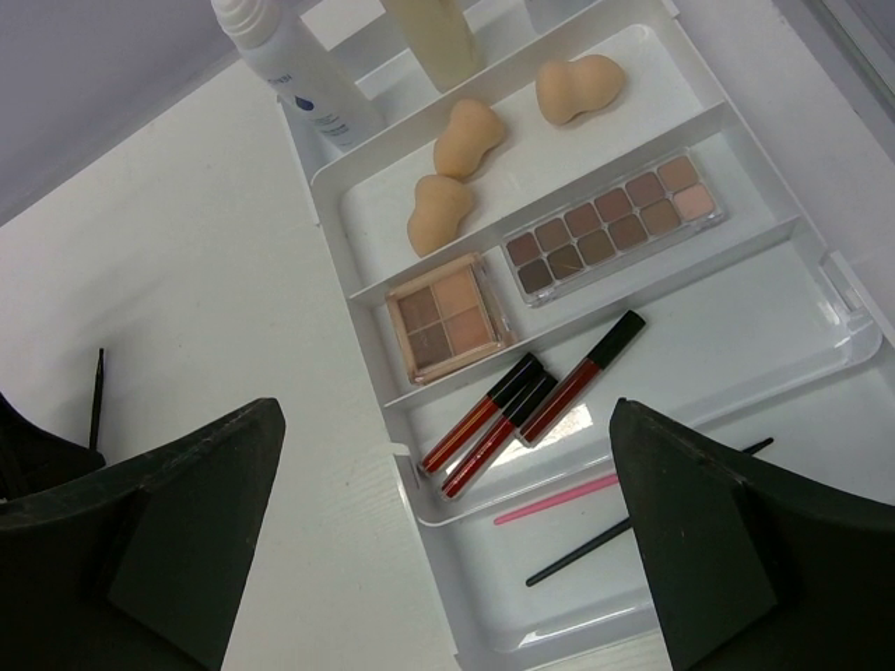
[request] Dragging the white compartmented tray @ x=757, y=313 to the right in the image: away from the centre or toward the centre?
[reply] away from the centre
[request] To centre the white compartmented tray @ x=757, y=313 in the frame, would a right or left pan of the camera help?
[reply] right
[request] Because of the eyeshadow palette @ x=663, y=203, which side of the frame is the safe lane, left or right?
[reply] left
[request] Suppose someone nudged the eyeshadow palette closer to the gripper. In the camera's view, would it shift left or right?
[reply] left
